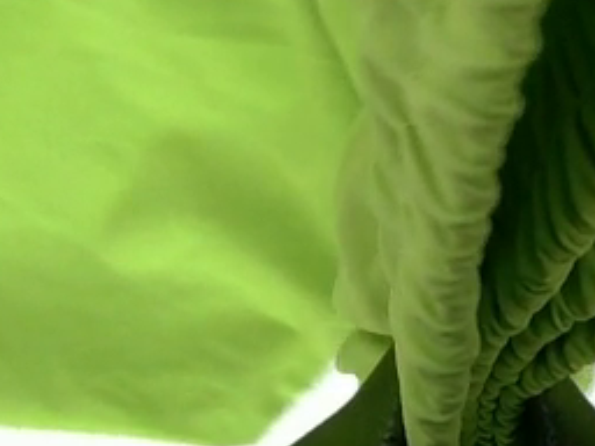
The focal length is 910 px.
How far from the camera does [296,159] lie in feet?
1.062

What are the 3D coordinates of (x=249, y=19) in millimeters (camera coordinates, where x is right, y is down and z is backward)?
(-15, -66, -307)

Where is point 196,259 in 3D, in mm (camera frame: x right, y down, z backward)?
(-36, 13, -347)

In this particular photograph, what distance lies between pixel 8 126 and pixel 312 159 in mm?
108

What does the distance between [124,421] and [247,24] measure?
16.5 centimetres

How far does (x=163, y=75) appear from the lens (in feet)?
1.069

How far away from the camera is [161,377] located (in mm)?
361

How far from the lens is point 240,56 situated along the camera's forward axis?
314 millimetres

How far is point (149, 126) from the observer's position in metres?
0.334

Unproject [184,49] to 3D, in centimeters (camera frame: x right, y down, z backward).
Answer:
(-3.7, -5.8, -32.0)

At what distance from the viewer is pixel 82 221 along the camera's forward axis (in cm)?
35.2

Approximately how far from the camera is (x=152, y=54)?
1.064ft

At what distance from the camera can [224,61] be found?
12.50 inches

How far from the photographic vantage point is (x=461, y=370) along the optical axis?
10.2 centimetres
